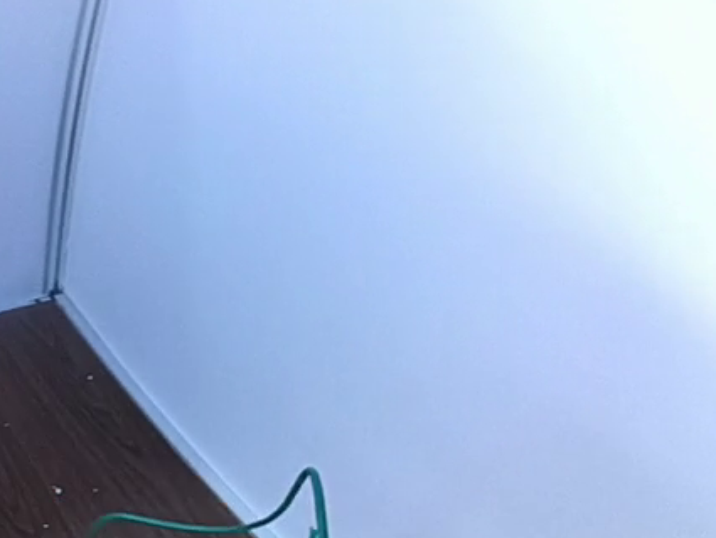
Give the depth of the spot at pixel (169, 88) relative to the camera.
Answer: 66.1cm
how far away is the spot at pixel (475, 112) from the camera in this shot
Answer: 43.9cm
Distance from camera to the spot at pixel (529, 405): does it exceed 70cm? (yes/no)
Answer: no
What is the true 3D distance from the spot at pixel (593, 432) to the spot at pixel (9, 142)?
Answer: 85.3cm
